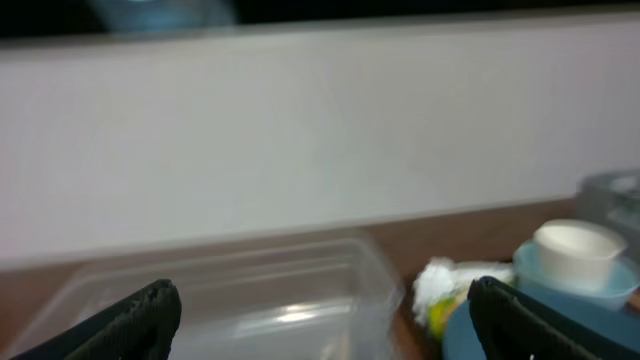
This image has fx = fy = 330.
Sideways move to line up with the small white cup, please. right by 12.1 inches
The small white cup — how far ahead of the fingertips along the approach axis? about 9.5 inches
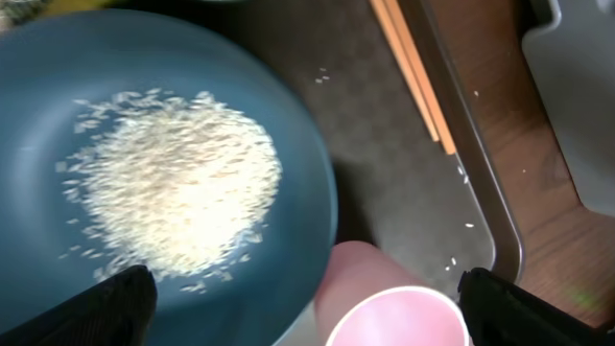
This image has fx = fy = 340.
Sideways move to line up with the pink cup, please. right by 1.9 inches
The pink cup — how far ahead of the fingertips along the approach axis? about 3.2 inches
